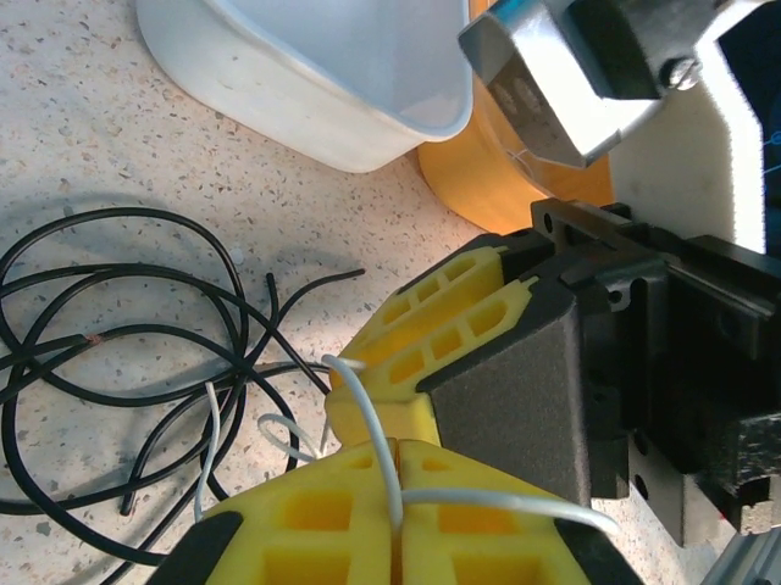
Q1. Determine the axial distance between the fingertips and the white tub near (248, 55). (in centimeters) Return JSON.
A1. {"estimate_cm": 13.1}

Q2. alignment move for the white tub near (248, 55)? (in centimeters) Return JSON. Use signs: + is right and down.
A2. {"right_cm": -5.8, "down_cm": -7.2}

